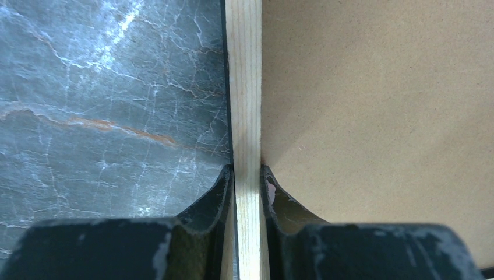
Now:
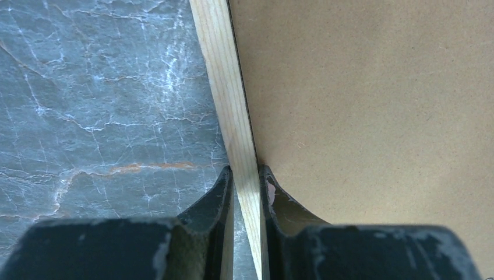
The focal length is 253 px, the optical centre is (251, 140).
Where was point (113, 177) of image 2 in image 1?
[71, 128]
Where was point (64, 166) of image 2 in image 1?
[4, 95]
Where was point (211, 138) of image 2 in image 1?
[207, 121]
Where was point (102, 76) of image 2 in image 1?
[115, 7]
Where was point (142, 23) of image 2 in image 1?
out of view
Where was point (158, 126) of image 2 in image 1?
[156, 89]
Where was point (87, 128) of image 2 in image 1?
[63, 59]
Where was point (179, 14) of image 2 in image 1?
out of view
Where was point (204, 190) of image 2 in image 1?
[174, 173]
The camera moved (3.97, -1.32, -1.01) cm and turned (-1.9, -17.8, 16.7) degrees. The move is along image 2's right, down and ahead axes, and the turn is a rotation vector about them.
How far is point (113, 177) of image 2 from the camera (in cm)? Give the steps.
Match in image 1: (71, 128)
Lens distortion: small
Corrected for the turn = (71, 128) rotated by (1.9, 17.8, -16.7) degrees = (172, 156)
Parallax in x = 172 - 113 = 59 px
Pixels from centre = 172 - 251 = -79 px
Depth = (focal length × move right - pixels from centre × move ahead) / parallax = (253 × 3.97 - (-79) × (-1.01)) / 59 = (1004.41 - 79.79) / 59 = 924.62 / 59 = 15.7 cm
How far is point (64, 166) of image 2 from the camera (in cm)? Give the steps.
Match in image 1: (4, 95)
Lens distortion: small
Corrected for the turn = (4, 95) rotated by (1.9, 17.8, -16.7) degrees = (121, 145)
Parallax in x = 121 - 64 = 57 px
Pixels from centre = 121 - 251 = -130 px
Depth = (focal length × move right - pixels from centre × move ahead) / parallax = (253 × 3.97 - (-130) × (-1.01)) / 57 = (1004.41 - 131.3) / 57 = 873.11 / 57 = 15.3 cm
